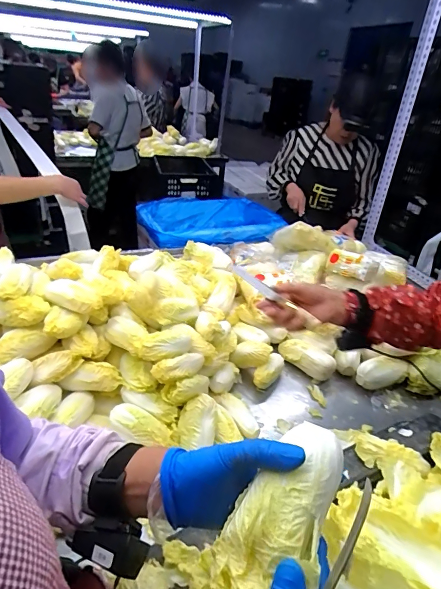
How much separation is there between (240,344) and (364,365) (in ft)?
1.058

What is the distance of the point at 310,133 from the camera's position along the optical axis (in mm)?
1885

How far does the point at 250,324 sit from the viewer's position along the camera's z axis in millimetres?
1070

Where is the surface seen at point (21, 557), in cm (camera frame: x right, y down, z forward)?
(-11.2, 14.7, 20.9)

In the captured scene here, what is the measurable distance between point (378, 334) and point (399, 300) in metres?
0.080

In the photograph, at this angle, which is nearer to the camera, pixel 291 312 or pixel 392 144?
pixel 291 312

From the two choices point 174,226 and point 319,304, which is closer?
point 319,304

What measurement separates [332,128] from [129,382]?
1560 millimetres

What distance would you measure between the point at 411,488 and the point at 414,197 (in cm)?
174.2

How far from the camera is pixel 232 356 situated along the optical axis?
946mm

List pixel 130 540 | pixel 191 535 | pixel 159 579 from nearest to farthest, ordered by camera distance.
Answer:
pixel 130 540
pixel 159 579
pixel 191 535

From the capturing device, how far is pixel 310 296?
711 mm

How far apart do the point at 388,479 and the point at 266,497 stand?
34.3 centimetres

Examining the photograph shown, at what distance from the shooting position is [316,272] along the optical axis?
3.743ft

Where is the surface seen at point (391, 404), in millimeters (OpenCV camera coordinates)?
(424, 273, 925)

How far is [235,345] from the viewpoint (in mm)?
968

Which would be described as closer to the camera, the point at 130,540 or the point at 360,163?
the point at 130,540

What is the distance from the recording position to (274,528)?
283mm

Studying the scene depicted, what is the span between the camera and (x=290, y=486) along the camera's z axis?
29.6cm

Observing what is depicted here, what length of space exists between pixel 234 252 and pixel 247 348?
59.1cm

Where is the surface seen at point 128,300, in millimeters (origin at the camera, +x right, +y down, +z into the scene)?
(-219, 13, 885)

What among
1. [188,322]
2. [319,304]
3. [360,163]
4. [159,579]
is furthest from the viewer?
[360,163]

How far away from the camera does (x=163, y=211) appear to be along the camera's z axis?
2.068 meters
